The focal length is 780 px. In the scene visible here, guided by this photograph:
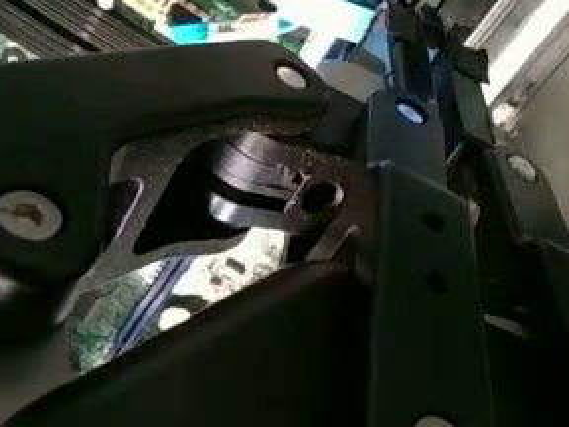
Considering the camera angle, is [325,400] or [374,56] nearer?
[325,400]

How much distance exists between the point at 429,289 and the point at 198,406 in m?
0.028

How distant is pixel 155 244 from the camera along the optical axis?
0.111m

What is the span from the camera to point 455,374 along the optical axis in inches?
2.92

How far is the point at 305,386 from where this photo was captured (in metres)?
0.076

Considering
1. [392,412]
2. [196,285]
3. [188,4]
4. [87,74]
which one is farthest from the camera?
[196,285]

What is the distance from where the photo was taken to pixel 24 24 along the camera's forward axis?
1.128ft

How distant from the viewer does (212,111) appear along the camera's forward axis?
9.7 centimetres

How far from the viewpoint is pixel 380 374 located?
7.0cm

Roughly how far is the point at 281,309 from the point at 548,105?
0.265 metres

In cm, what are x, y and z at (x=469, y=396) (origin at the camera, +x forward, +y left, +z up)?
(7.3, -1.7, -1.7)

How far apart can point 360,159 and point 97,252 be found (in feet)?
0.150

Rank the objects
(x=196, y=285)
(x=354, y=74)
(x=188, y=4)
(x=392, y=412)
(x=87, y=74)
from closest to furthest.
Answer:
(x=392, y=412) → (x=87, y=74) → (x=354, y=74) → (x=188, y=4) → (x=196, y=285)

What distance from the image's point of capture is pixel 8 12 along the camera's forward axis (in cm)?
34.2

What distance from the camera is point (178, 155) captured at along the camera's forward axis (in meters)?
0.097

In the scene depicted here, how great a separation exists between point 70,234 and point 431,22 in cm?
10.3

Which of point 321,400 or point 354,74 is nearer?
point 321,400

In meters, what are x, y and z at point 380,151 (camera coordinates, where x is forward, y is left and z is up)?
(0.108, -0.013, 0.009)

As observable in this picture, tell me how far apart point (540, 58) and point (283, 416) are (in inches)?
11.66

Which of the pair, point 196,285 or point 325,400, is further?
point 196,285

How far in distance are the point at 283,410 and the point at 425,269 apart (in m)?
0.023

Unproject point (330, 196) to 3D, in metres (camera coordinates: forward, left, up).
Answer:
(0.114, -0.007, 0.003)

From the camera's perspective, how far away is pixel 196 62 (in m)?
0.104
